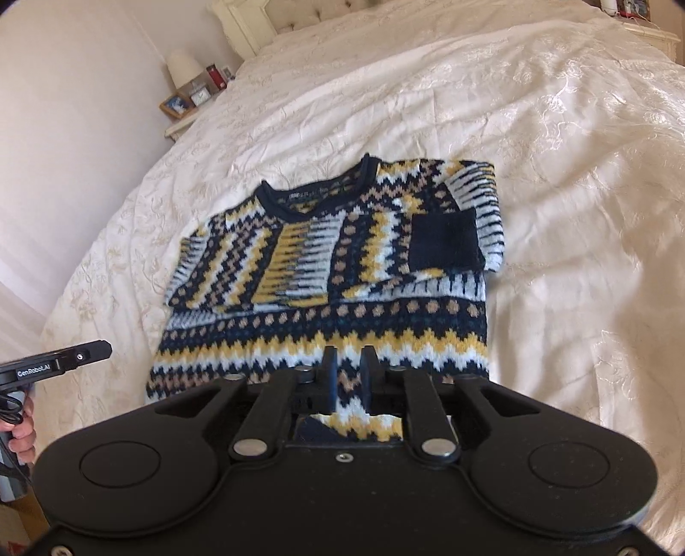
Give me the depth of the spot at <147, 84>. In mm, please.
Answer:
1438 mm
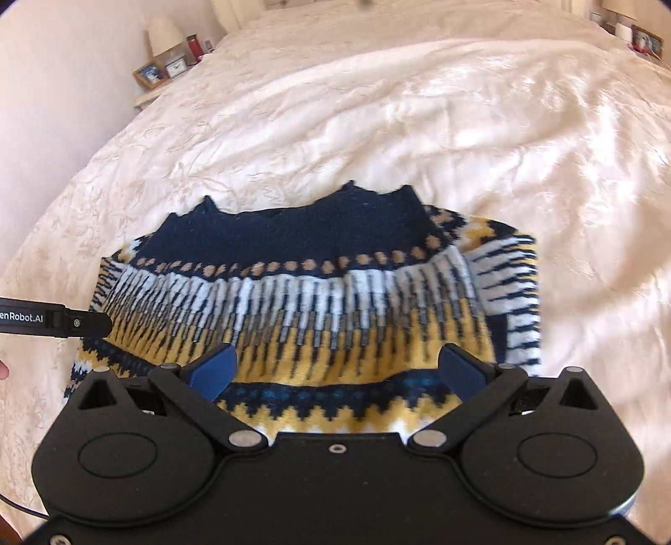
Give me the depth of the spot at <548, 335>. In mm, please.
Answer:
185 mm
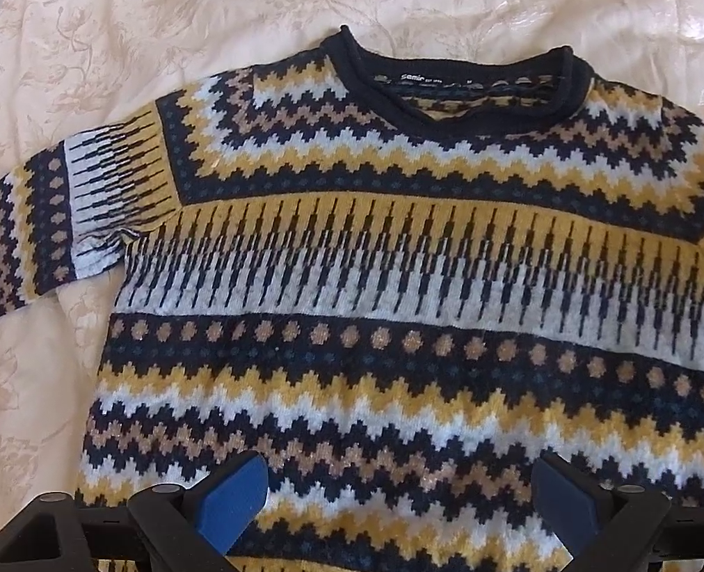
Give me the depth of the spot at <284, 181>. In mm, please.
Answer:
348 mm
